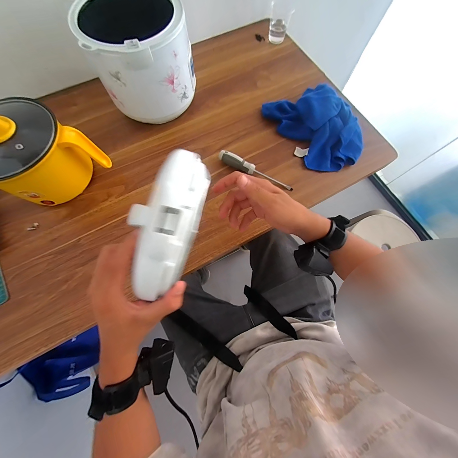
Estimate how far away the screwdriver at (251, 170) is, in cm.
46.3
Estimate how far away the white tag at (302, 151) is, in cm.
49.1
